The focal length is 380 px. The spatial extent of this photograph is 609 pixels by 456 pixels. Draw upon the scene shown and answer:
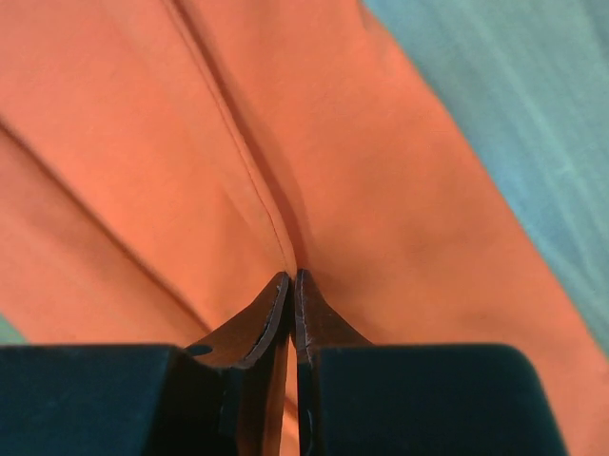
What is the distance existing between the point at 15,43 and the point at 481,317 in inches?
8.68

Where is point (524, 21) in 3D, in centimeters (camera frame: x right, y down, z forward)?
(7.3, -7.0, 12.4)

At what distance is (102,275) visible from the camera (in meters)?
0.178

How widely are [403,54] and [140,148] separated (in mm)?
111

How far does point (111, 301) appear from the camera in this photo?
18.0 centimetres

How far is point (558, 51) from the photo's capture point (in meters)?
0.125

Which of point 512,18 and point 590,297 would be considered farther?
point 590,297

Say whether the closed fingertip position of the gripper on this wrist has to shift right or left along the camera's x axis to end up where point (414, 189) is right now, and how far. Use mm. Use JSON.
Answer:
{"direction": "right", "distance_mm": 45}

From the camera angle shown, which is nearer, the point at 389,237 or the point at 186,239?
the point at 389,237

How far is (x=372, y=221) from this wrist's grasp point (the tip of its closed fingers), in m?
0.038

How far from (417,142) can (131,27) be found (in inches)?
4.48

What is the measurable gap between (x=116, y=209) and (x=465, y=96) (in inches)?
5.98

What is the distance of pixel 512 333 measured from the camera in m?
0.150

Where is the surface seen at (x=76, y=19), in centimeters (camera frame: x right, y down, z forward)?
(-9.0, -8.3, 14.5)

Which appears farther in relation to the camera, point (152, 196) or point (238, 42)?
point (152, 196)

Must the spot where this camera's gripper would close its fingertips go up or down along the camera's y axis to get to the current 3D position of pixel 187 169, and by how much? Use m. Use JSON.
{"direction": "up", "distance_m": 0.045}

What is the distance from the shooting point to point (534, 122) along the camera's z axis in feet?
0.435

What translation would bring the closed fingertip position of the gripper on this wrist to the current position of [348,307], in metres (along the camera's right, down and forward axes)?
(0.023, 0.013, 0.009)

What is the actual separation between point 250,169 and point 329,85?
0.043 m

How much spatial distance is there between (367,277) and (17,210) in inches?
6.32

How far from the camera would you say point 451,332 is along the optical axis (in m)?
0.155

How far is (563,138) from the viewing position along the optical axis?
0.435 feet

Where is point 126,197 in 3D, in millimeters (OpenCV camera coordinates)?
(-80, -15, 167)

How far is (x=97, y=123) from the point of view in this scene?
6.19 inches

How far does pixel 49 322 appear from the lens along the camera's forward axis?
0.633 ft
